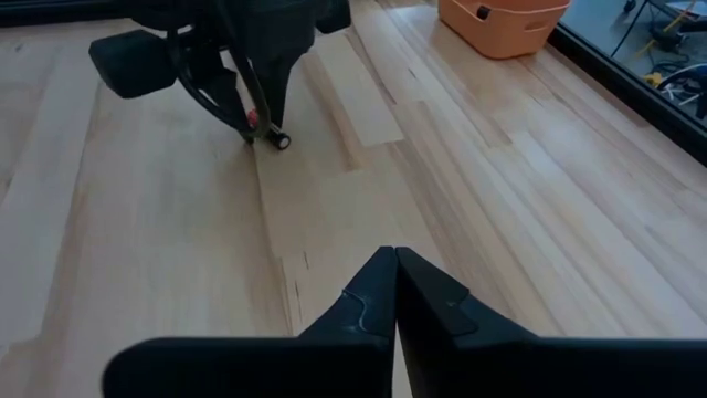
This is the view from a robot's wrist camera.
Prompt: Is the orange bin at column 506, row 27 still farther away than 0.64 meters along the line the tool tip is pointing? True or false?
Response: False

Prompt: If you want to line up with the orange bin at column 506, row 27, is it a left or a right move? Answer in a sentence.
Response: With respect to the fingers, the orange bin at column 506, row 27 is located on the right.

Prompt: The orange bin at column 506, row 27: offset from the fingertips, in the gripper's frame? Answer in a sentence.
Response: Measured from the fingertips in the gripper's frame, the orange bin at column 506, row 27 lies 0.151 meters right, 0.097 meters up and 0.334 meters forward.

